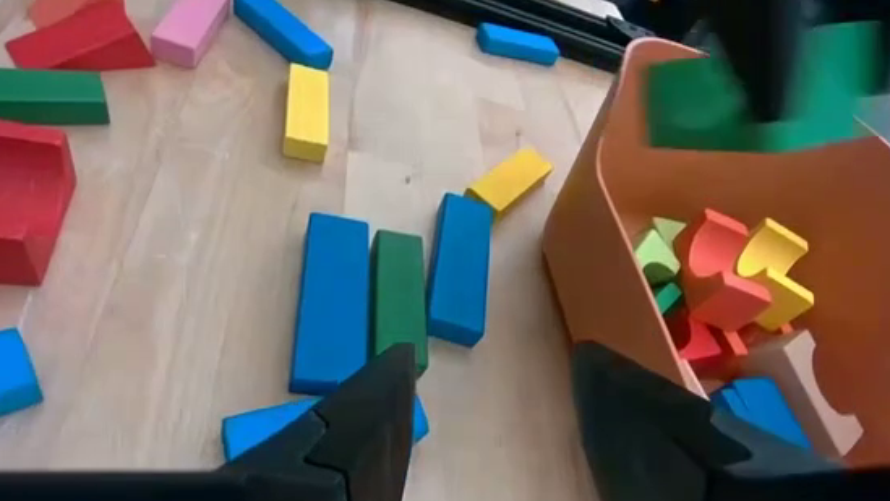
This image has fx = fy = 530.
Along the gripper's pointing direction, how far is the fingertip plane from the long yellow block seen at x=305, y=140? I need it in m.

0.201 metres or so.

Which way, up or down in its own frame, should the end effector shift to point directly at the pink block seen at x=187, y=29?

Shift up.

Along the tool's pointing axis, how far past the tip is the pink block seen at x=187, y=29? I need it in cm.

Close to 24.5 centimetres.

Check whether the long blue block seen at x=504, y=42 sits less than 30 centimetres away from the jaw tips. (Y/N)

N

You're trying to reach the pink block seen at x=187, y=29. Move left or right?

Hmm, left.

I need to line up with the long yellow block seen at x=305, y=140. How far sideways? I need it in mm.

About 86 millimetres to the left, I think.

